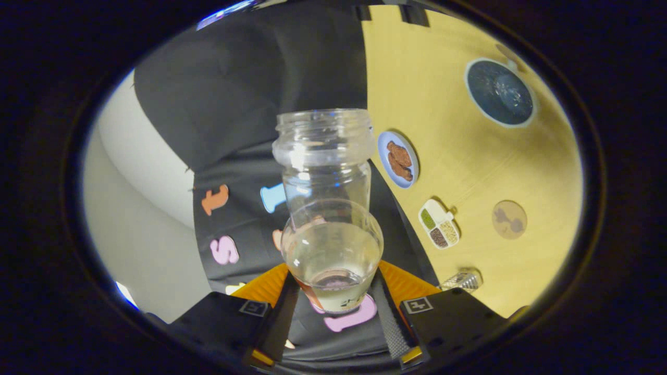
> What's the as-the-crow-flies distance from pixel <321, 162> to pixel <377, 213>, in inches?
29.0 inches.
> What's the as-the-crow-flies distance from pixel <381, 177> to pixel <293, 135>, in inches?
31.6 inches.
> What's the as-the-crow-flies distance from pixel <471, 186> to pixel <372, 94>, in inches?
18.4 inches.
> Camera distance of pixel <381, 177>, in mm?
829 millimeters.
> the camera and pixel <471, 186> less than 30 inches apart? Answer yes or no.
Yes.
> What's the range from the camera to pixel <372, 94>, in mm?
490 millimeters.
